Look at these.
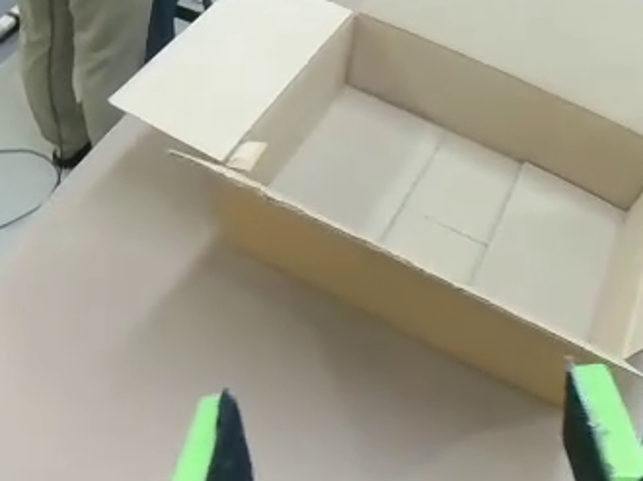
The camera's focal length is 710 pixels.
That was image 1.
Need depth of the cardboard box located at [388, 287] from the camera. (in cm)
~57.2 cm
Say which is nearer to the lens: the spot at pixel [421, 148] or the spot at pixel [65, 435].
the spot at pixel [65, 435]
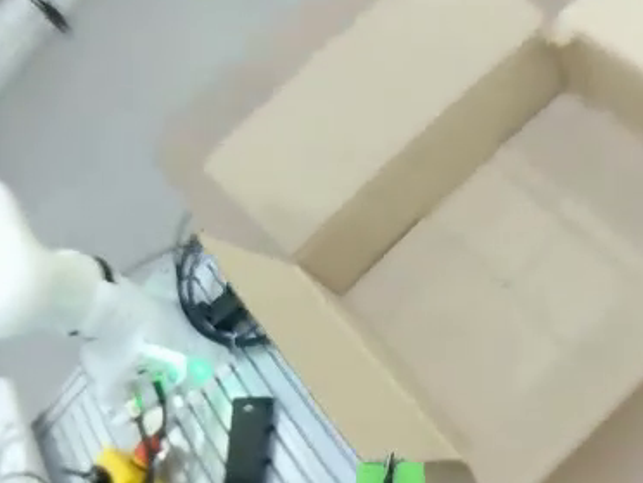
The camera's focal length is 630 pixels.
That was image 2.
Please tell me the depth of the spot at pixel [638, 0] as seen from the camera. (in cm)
~53.2 cm
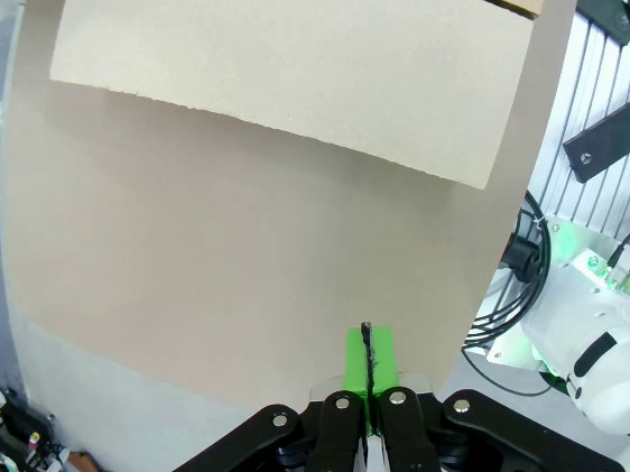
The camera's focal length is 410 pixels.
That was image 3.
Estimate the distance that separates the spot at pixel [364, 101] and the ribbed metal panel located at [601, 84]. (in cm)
~43.2 cm
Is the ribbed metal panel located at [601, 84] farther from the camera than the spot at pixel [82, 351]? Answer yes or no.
no
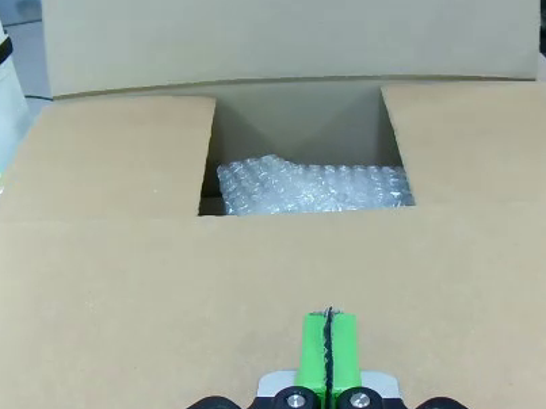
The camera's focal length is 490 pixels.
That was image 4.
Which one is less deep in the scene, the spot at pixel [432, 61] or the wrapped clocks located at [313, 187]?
the wrapped clocks located at [313, 187]
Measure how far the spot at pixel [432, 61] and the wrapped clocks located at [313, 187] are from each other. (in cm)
~13.5 cm
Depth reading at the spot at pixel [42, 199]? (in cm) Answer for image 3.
~41.9 cm
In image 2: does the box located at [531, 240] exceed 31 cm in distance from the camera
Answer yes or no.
yes
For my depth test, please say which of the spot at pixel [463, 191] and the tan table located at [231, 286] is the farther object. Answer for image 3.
the tan table located at [231, 286]
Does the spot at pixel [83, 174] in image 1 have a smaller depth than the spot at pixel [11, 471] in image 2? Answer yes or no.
yes
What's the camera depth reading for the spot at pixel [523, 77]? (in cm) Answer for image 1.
~65.9 cm
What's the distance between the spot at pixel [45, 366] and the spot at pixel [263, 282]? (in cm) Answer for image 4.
~8.9 cm
